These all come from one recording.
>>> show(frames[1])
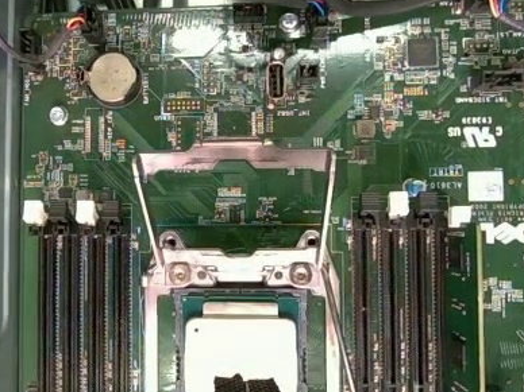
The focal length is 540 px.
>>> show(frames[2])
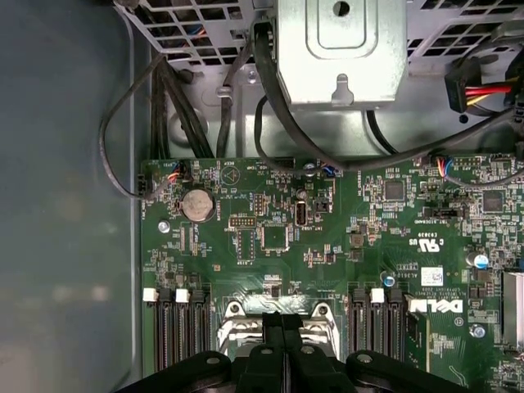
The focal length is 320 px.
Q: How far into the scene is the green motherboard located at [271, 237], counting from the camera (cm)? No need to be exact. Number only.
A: 21
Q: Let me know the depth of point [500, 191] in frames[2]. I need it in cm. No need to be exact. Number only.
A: 19
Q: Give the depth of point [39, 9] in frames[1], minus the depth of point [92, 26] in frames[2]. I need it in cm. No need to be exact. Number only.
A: 6
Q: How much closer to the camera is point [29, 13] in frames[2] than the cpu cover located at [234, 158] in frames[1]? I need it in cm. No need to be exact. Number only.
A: 8
